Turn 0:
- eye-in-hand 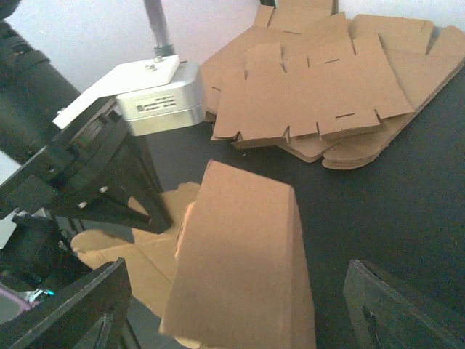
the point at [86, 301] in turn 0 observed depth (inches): 2.7
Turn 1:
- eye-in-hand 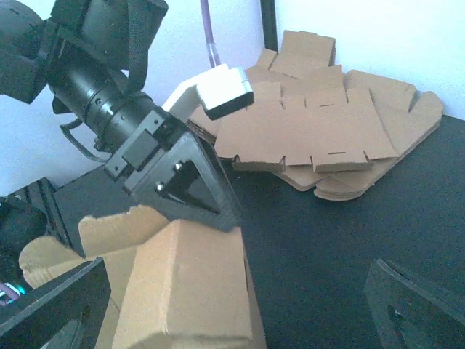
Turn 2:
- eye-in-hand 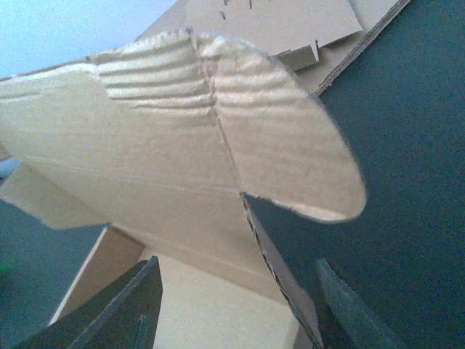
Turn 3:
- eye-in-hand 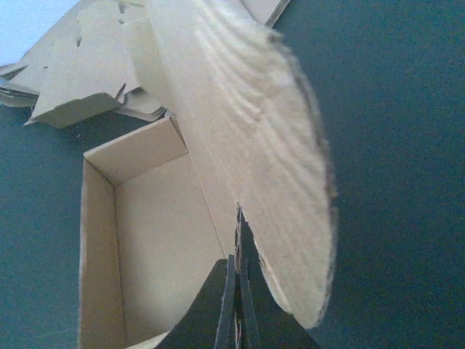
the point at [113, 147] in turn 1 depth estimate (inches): 9.4
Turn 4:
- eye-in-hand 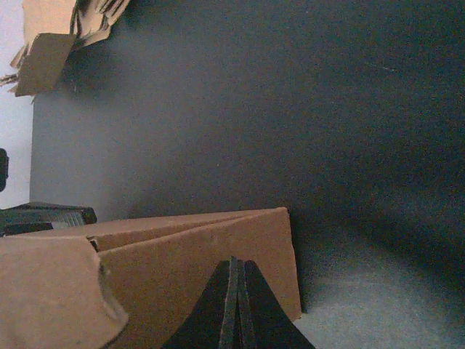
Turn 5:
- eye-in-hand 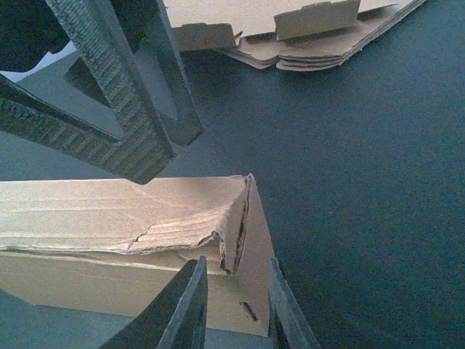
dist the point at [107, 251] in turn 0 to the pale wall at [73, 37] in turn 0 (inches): 21.2
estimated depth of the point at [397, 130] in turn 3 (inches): 9.2
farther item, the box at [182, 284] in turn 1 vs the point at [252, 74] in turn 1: point at [252, 74] in turn 1
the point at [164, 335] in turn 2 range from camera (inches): 9.0
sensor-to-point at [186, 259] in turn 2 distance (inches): 9.5
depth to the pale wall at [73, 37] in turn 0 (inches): 22.7
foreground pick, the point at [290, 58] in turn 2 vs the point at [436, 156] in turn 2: point at [436, 156] in turn 2
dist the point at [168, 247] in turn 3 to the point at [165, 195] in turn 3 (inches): 2.1
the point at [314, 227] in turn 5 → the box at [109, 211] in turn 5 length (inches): 5.6
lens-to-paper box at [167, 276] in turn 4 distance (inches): 3.6
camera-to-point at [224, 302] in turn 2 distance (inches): 8.7
